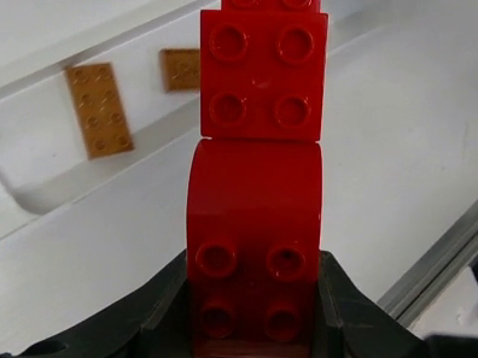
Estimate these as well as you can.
Input: How far does the orange studded plastic brick at (92, 83) extend at its longest? (Unit: meters)
Output: 0.063 m
Input: Where along the depth axis is the orange studded plastic brick at (92, 83), counting from the camera? (Unit: meters)
Output: 0.326 m
Input: I'm about to grab the orange studded plastic brick at (92, 83). How wide is it? (Unit: meters)
Output: 0.030 m
